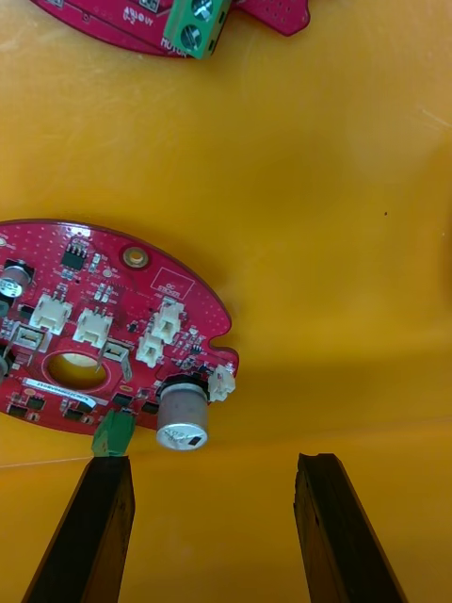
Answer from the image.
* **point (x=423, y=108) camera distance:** 0.09 metres
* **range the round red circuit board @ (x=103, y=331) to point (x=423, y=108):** 0.10 metres
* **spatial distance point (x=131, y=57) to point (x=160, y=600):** 0.15 metres
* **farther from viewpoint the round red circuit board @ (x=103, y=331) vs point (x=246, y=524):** point (x=246, y=524)
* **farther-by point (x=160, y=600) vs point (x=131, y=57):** 0.03 metres
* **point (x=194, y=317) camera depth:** 0.10 metres
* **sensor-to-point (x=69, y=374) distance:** 0.12 metres
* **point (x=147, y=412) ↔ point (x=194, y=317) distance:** 0.05 metres
